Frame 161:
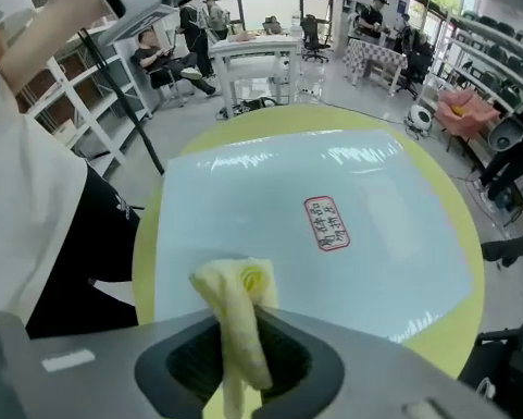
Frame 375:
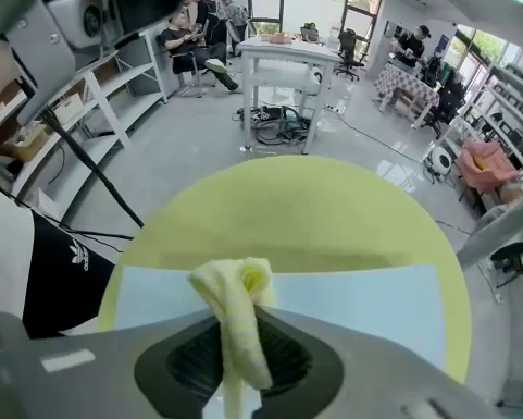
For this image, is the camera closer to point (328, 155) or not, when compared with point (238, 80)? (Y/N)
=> Y
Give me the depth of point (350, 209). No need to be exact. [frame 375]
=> 24 cm
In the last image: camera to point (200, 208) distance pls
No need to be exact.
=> 22 cm
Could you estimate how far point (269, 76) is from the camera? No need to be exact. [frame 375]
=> 98 cm
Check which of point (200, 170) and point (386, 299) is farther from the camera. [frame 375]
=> point (200, 170)
